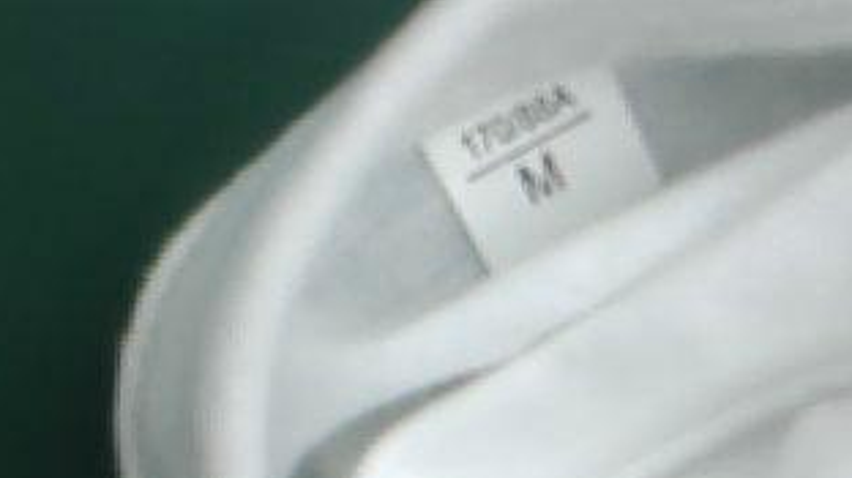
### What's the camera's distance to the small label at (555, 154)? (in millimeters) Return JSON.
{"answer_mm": 102}

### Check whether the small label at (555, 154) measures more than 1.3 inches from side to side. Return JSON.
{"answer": false}

